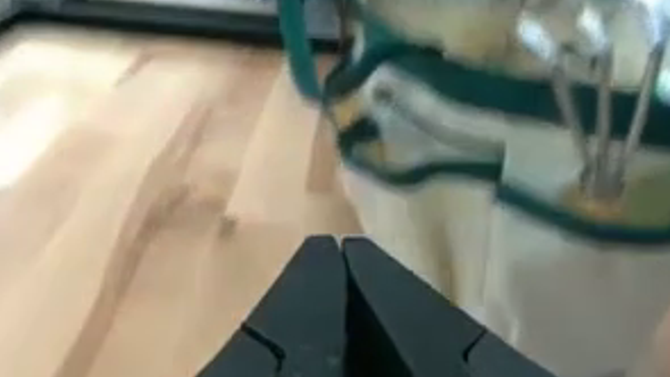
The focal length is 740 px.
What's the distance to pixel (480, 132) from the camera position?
11.3 in

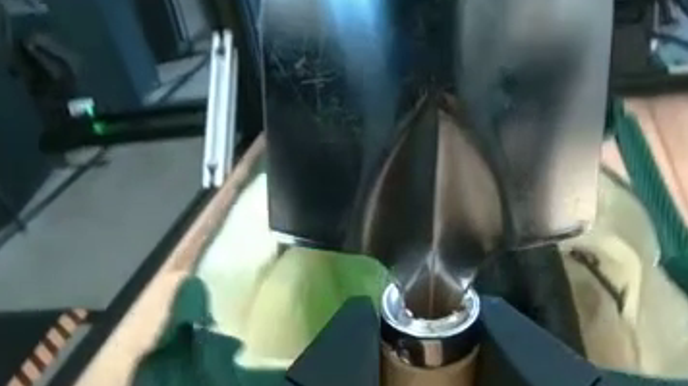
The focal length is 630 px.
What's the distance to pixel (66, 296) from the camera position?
81.6 in

